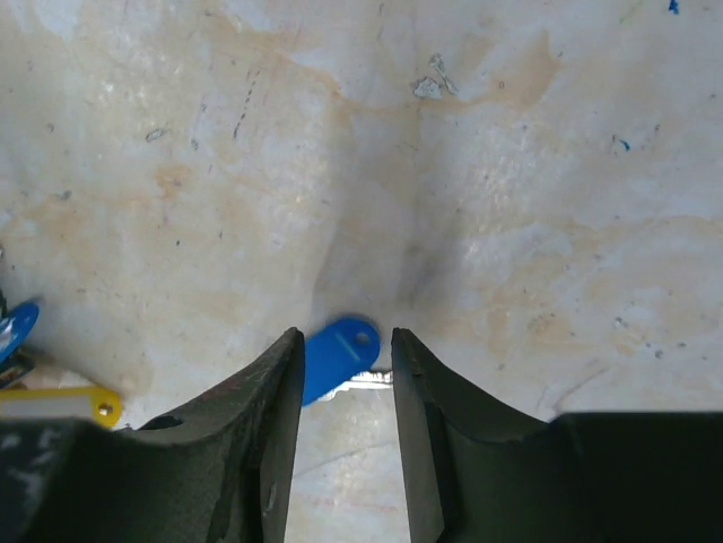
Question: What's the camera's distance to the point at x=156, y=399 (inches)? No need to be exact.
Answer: 7 inches

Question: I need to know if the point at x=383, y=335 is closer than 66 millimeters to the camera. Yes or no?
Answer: No

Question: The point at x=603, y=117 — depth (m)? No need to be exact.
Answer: 0.12 meters

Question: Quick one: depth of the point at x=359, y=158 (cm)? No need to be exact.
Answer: 14 centimeters

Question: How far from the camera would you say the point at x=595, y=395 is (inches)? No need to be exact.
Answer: 7 inches

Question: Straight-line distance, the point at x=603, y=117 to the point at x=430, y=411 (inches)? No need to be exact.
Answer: 4 inches

